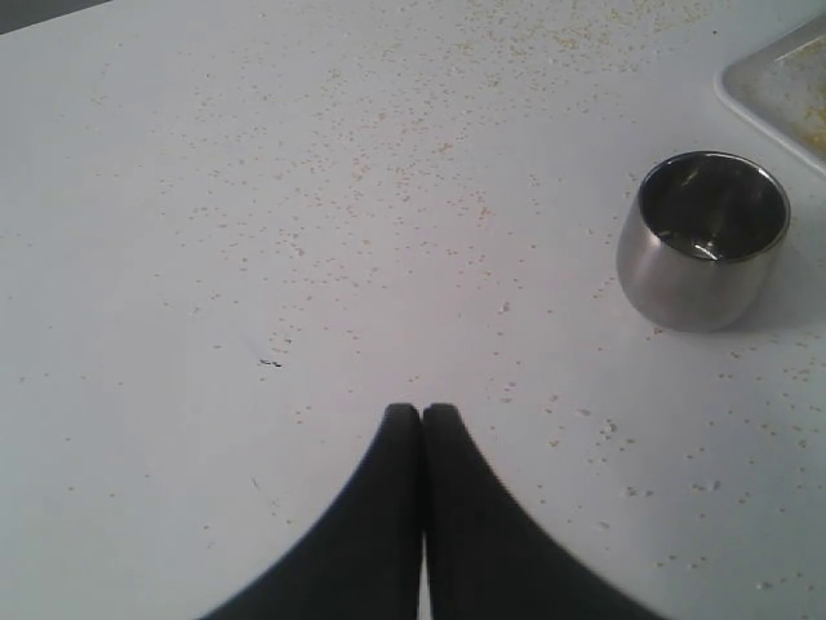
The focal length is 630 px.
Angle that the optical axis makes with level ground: 59 deg
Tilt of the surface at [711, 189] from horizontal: 79 deg
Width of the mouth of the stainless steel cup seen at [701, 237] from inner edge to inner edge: 61 millimeters
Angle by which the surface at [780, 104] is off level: 1 deg
